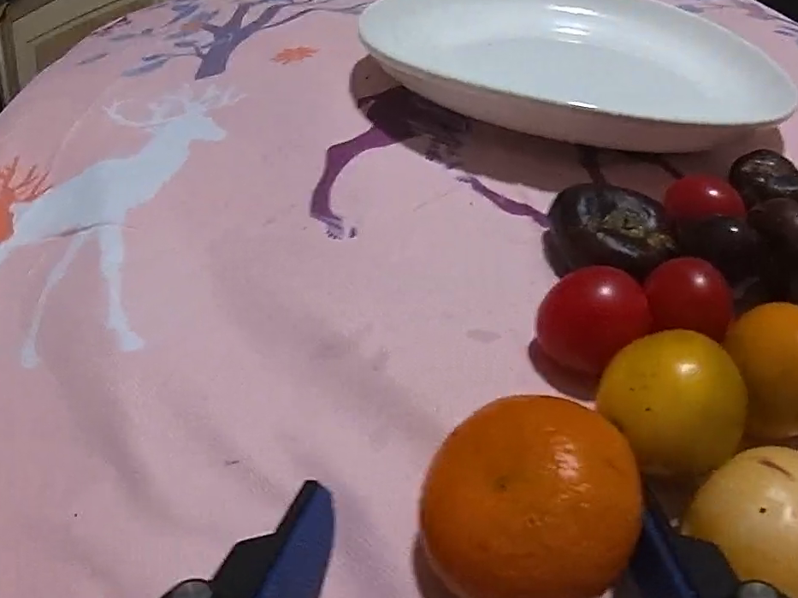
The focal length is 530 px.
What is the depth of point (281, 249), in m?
0.18
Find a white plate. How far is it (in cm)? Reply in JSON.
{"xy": [546, 57], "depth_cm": 28.6}
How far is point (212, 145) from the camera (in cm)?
22.9
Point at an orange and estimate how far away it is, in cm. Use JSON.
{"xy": [531, 501], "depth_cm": 8.9}
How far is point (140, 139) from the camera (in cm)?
23.5
